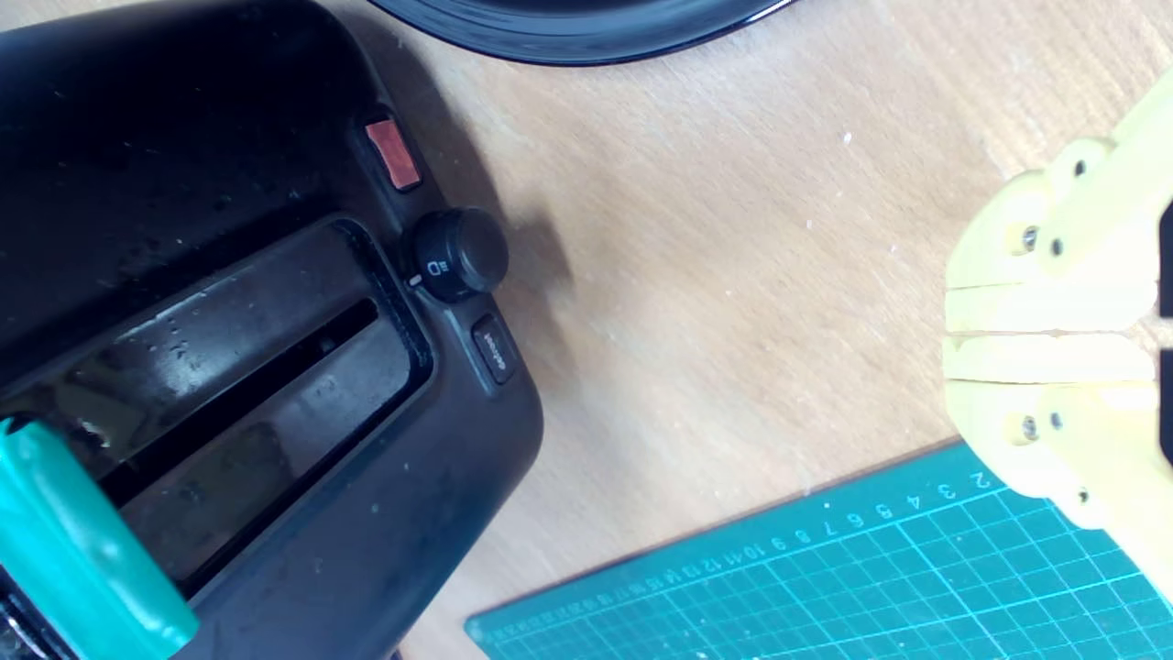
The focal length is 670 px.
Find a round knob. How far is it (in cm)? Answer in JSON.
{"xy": [462, 248], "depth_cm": 25.1}
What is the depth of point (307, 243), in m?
0.222
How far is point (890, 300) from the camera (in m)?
0.268
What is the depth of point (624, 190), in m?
0.297
